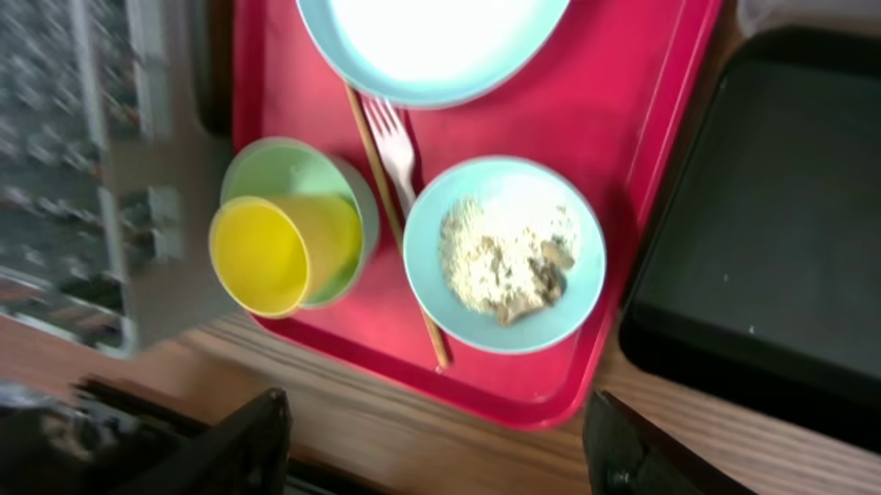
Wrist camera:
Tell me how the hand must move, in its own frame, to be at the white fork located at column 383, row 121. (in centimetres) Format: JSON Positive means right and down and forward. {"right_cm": -4, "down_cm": -2, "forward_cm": 24}
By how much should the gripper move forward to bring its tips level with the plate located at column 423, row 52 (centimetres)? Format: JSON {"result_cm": 24}
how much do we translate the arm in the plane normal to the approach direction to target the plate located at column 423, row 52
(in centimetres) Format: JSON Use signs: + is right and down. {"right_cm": -1, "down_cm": -7}
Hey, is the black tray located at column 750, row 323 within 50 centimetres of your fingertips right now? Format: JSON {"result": true}
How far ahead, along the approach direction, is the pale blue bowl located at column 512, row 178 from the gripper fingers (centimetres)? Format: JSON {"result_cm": 18}
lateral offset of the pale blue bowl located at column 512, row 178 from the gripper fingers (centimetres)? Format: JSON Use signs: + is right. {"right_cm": 4}
